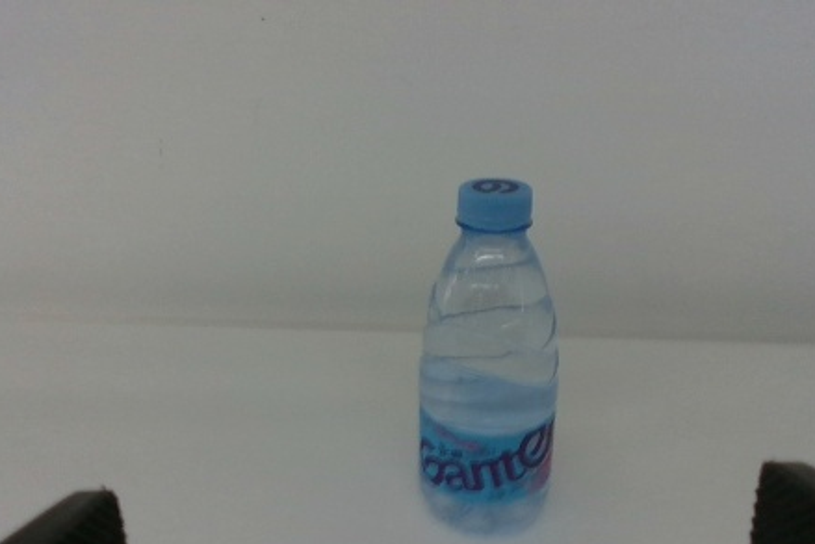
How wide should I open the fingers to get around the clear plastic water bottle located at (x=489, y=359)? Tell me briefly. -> 5.8 centimeters
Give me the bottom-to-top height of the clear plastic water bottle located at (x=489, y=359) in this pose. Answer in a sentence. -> Its top is 16.7 centimeters up.
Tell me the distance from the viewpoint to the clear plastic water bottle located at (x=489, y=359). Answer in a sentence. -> It's 35.0 centimeters away.
